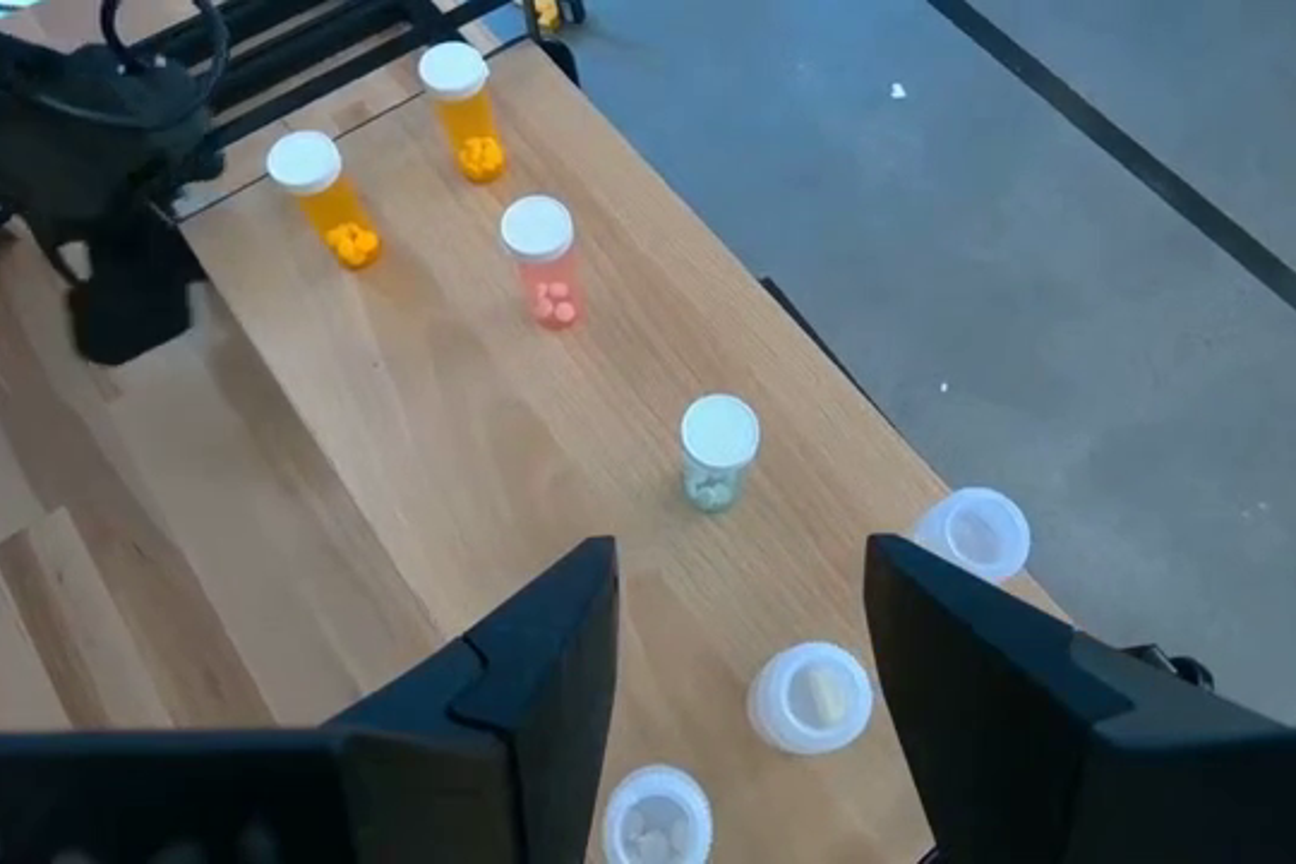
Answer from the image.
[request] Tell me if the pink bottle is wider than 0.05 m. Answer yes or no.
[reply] No.
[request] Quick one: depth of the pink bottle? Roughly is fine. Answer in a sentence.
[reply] The range from the camera to the pink bottle is 0.29 m.
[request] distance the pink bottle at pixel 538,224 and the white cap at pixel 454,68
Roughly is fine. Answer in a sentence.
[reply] The white cap at pixel 454,68 lies at a distance from the pink bottle at pixel 538,224 of about 0.09 m.
